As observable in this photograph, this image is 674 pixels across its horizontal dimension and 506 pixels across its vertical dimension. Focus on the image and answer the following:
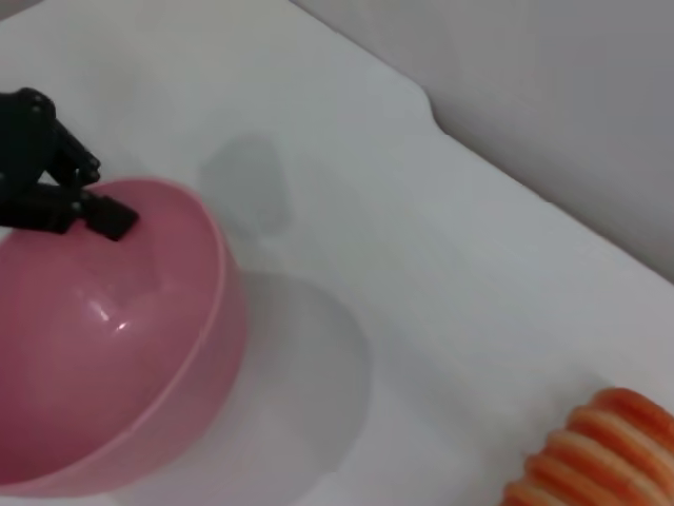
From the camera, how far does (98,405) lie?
340 millimetres

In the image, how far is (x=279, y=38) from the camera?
551mm

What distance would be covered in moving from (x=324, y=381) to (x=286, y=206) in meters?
0.135

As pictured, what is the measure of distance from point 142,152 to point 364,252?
0.645ft

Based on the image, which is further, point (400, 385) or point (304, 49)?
point (304, 49)

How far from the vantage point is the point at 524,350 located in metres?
0.342

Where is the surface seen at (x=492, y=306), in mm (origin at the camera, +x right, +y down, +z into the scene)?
(84, 29, 362)

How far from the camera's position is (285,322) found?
1.214ft

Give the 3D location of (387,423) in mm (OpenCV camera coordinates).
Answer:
(22, 86, 325)

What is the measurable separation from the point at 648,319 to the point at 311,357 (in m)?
0.183

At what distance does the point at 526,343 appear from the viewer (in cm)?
34.5

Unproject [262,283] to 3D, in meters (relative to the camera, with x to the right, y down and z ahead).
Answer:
(-0.050, 0.017, 0.390)

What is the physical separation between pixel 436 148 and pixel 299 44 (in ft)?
0.567

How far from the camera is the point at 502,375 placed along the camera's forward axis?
1.097 ft

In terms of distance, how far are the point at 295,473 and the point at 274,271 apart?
128mm

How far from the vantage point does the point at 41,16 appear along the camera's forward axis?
2.019ft

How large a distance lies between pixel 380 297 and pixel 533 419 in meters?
0.107

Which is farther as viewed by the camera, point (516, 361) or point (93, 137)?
point (93, 137)

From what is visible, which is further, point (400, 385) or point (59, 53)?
point (59, 53)

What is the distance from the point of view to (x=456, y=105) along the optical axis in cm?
46.6

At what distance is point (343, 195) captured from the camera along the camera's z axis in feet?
1.407
